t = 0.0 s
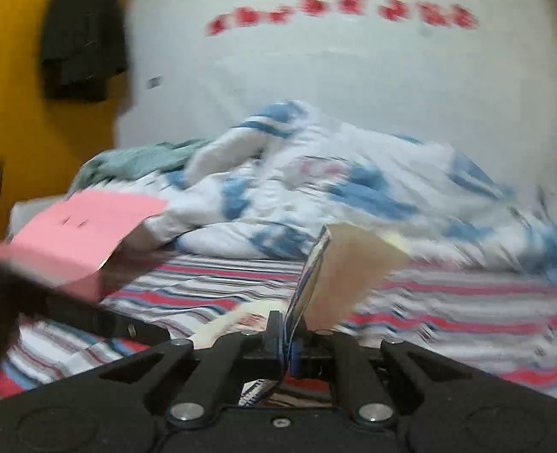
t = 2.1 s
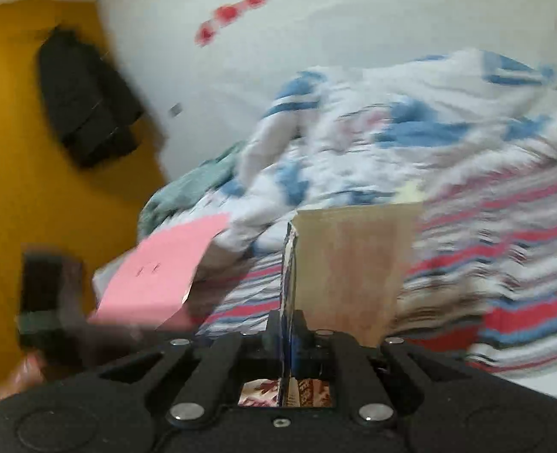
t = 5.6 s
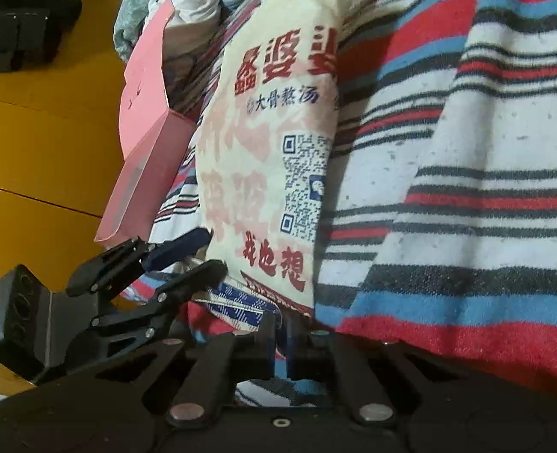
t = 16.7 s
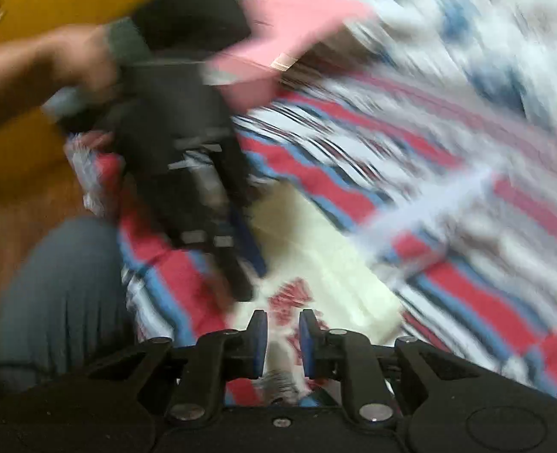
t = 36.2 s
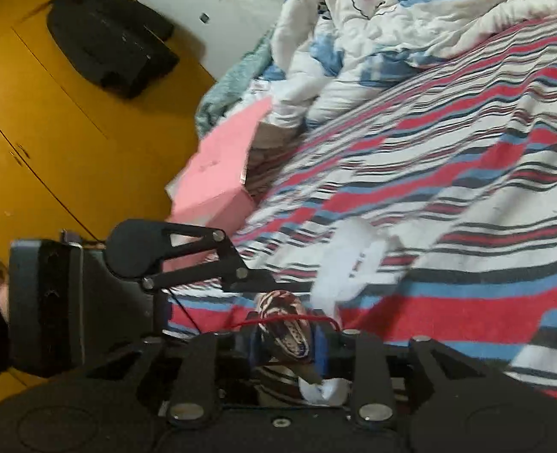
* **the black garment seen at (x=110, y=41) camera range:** 1.247 m.
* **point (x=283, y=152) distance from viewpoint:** 0.827 m.
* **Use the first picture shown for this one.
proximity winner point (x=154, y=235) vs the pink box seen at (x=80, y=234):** The pink box seen at (x=80, y=234).
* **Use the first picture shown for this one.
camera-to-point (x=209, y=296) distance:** 0.517 m.
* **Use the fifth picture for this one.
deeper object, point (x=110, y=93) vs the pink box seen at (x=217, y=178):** Point (x=110, y=93).
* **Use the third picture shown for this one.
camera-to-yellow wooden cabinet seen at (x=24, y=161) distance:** 1.078 m.
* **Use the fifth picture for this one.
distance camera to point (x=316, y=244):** 0.325 m.
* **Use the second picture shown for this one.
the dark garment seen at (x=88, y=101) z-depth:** 1.292 m.
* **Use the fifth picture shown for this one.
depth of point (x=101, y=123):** 1.390 m.
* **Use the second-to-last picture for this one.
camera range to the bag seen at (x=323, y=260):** 0.208 m.
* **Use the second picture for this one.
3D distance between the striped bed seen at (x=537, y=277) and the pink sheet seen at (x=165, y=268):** 0.660 m.
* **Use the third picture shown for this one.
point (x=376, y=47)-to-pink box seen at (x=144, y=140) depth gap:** 0.469 m.
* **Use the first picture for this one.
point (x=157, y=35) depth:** 1.562 m.
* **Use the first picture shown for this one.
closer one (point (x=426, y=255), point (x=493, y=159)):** Point (x=426, y=255).
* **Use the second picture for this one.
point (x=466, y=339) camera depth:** 0.226 m.
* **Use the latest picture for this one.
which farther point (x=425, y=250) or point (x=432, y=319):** Point (x=425, y=250).
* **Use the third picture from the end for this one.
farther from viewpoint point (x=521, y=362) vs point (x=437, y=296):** Point (x=437, y=296).
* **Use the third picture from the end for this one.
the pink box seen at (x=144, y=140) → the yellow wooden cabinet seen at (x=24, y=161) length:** 0.981 m.
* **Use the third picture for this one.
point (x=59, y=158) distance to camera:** 1.184 m.
